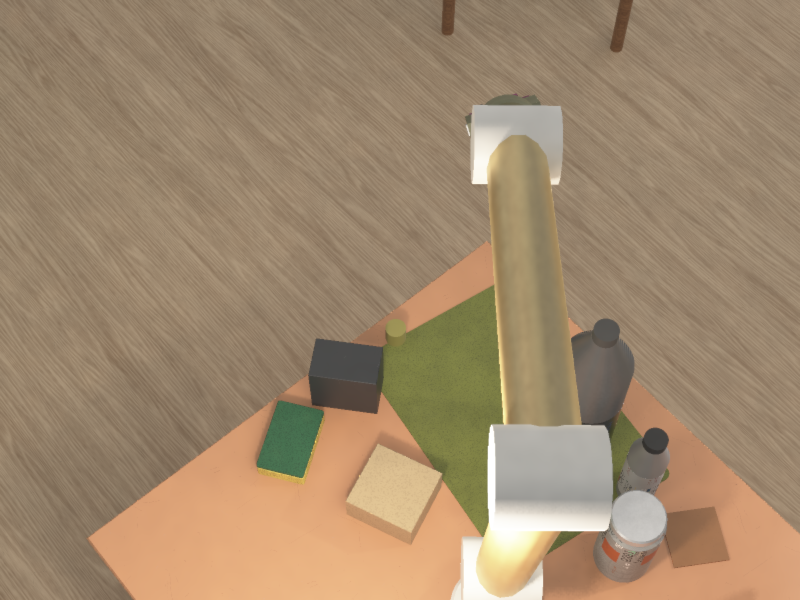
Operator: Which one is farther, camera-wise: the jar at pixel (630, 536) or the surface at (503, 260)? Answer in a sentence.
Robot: The jar at pixel (630, 536) is deeper.
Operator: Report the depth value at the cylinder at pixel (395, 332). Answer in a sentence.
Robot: It's roughly 178 cm from the lens.
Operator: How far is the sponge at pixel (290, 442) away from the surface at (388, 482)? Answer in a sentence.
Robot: That's roughly 15 cm.
